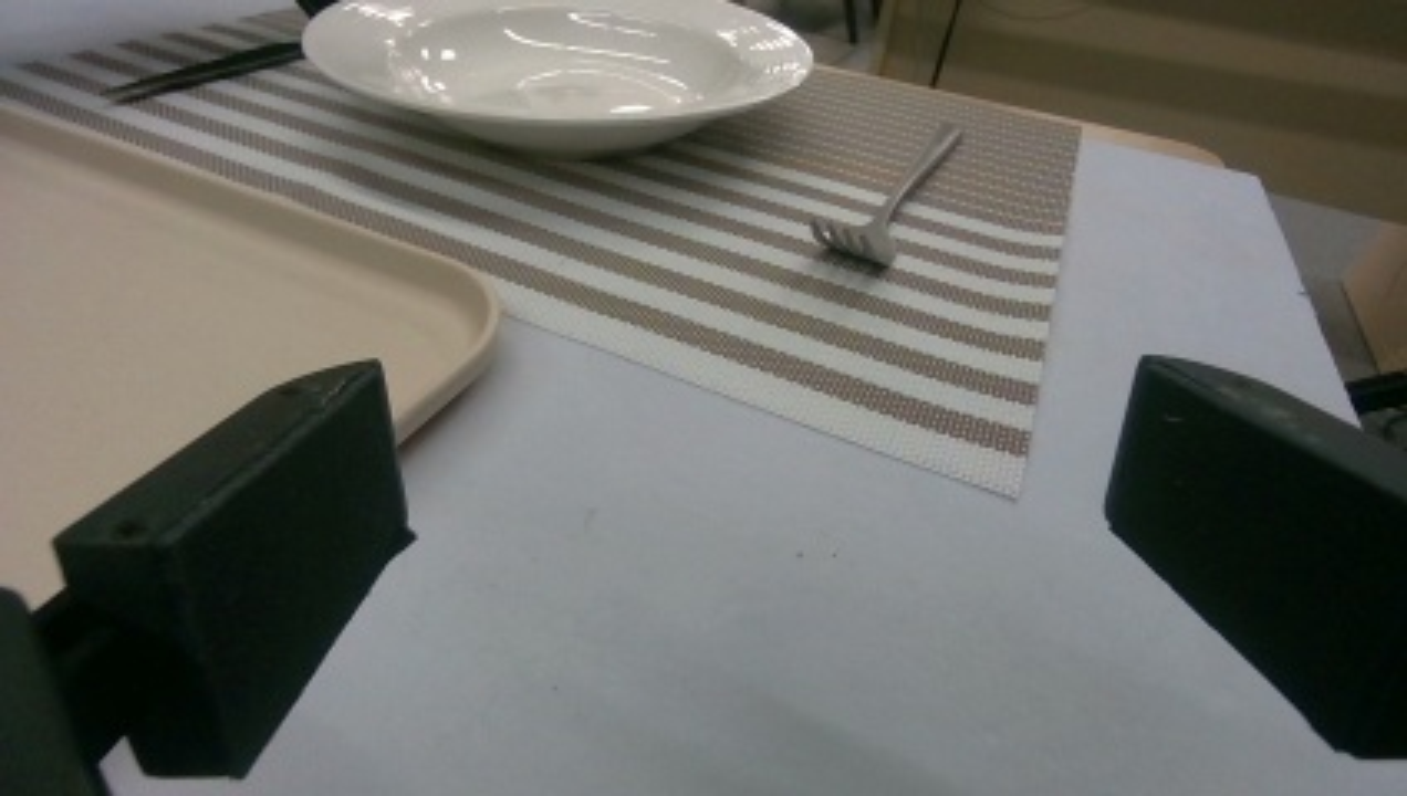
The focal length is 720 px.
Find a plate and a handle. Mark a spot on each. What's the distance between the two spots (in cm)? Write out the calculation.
Plate: pixel (582, 77), depth ≈ 35.5 cm
Handle: pixel (944, 140), depth ≈ 34.6 cm
Difference in the image plane ≈ 17.9 cm
Depth difference = 35.5 - 34.6 = 0.9 cm
Distance = √(difference in the image plane² + depth difference²) = √(17.9² + 0.9²) = 17.9 cm
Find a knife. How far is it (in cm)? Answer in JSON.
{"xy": [280, 54], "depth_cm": 35.9}
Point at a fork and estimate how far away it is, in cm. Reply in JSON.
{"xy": [847, 237], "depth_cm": 22.4}
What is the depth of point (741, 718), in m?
0.129
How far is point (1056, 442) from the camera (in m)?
0.190
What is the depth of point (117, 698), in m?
0.053
